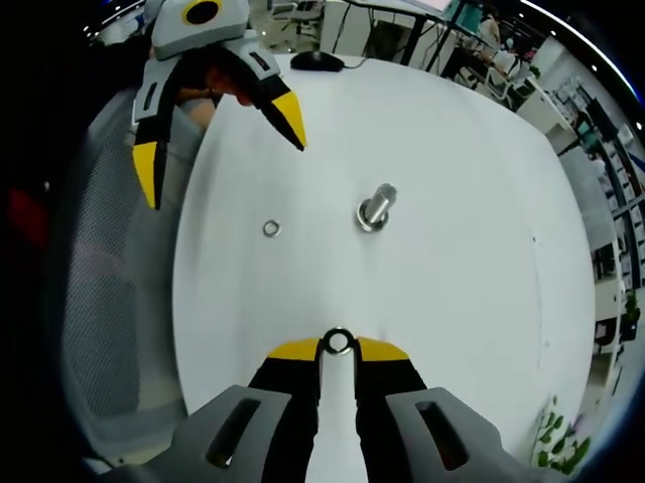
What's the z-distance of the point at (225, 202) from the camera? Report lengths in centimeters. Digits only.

22.9

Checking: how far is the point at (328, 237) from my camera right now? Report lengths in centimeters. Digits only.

23.0

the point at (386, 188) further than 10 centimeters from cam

Yes

